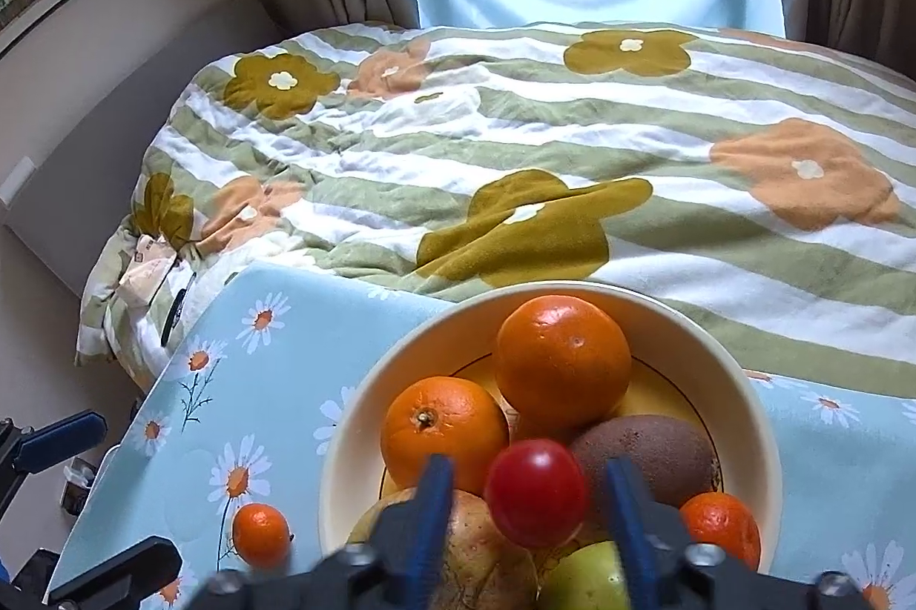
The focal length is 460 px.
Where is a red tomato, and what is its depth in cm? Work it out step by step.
Pixel: (536, 492)
Endpoints: (490, 514), (585, 476)
Span in pixels = sqrt((585 - 490)**2 + (514 - 476)**2) = 102 px
Real span ~ 2.7 cm
Distance = focal length * real span / span in pixels = 460 * 2.7 / 102 = 12.2 cm
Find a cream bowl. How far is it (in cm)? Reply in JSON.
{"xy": [747, 396], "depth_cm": 17.4}
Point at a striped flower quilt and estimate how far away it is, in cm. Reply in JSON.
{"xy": [598, 143], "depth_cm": 62.8}
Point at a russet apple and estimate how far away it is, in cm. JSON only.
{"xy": [472, 588], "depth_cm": 12.8}
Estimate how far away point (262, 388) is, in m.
0.28
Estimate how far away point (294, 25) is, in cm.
108.9
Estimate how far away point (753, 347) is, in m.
0.42
